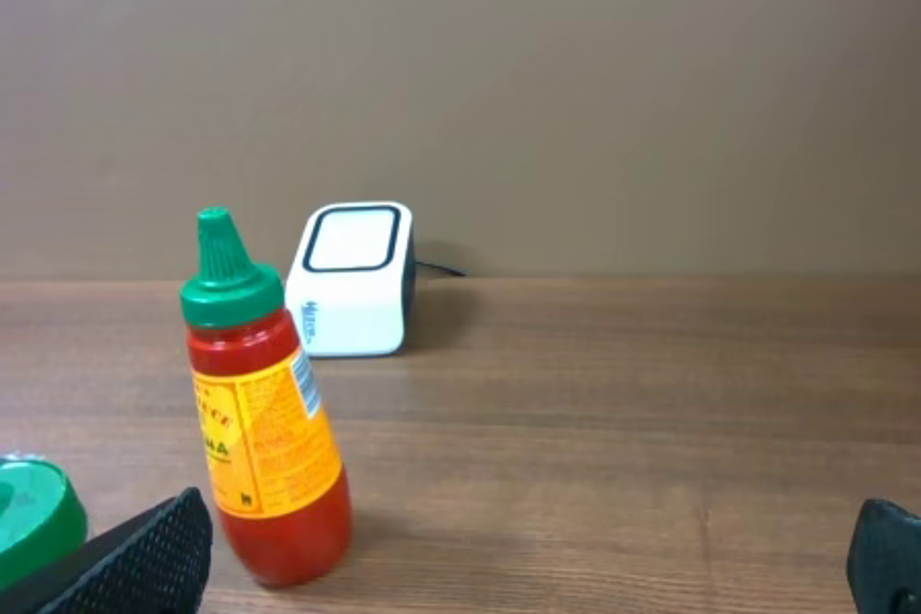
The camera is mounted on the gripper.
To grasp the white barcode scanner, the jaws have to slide left.
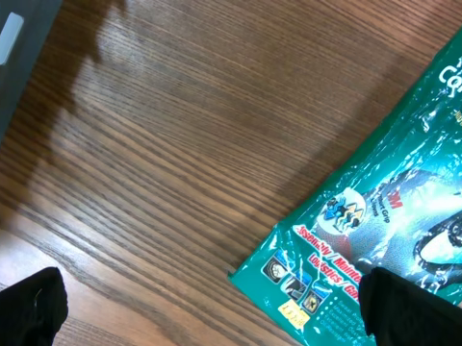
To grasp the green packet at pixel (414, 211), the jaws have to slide right.
